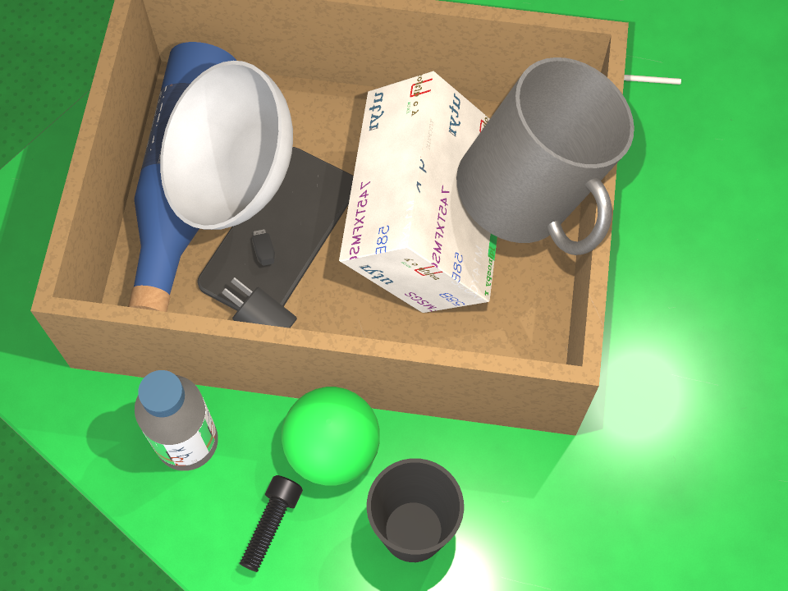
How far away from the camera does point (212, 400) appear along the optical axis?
989 millimetres

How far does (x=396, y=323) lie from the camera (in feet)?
3.319

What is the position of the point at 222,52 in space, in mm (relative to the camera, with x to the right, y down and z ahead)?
(-142, -201, 1047)

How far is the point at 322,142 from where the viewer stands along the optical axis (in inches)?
42.34

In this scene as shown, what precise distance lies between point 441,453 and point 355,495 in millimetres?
73

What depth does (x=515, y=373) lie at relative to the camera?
2.860ft

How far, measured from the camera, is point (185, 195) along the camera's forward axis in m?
0.986

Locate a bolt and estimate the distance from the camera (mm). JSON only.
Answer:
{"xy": [270, 519], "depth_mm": 934}

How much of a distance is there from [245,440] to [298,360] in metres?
0.106

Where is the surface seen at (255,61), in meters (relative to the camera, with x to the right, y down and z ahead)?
(-0.119, -0.201, 1.085)

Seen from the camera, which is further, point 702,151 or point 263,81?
point 702,151

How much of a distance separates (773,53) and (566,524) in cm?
46.5

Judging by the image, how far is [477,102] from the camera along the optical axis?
3.579 feet

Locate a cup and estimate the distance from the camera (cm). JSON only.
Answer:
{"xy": [414, 508], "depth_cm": 95.3}

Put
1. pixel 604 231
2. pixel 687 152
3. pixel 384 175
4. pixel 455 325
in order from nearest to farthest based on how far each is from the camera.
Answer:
pixel 604 231, pixel 384 175, pixel 455 325, pixel 687 152

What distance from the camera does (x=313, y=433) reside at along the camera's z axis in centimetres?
90.6

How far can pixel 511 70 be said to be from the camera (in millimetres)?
1043

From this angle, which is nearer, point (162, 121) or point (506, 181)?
point (506, 181)

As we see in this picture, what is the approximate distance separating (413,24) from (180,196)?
0.228 metres
